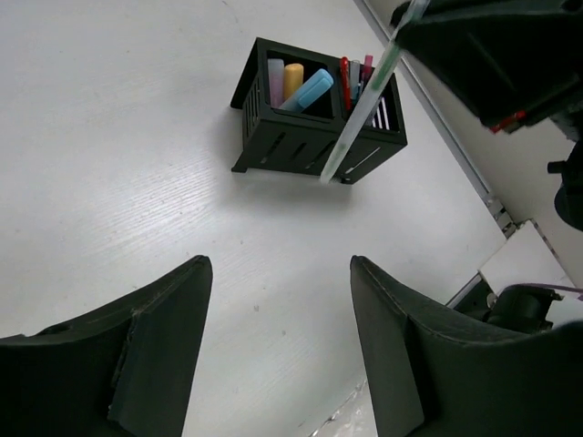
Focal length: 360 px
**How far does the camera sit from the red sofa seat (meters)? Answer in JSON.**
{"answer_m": null}

**Estimate how far from the lens the point at <313, 329> is. Use meters. Answer in JSON.**
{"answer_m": 0.456}

**Can you see the organizer? Answer in JSON.**
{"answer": true}

